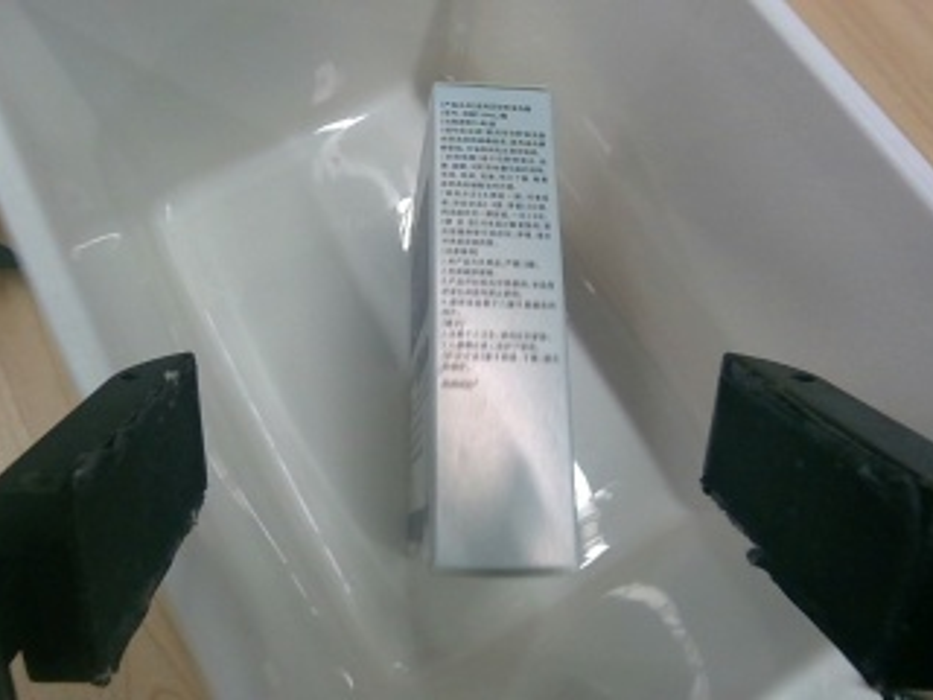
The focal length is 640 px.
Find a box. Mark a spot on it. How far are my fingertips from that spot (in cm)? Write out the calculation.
Where the fingertips would meet: at (448, 386), depth ≈ 11.2 cm
Box: at (491, 517), depth ≈ 15.3 cm
Forward = object depth − fingertip depth = 15.3 − 11.2 = 4.1 cm
Right of the fingertips ≈ 1.4 cm
Down from the fingertips ≈ 3.4 cm
Straight-line distance = √(forward² + right² + down²) = √(4.1² + 1.4² + 3.4²) = 5.5 cm
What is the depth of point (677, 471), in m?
0.242
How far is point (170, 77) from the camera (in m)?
0.231
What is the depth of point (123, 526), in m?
0.073
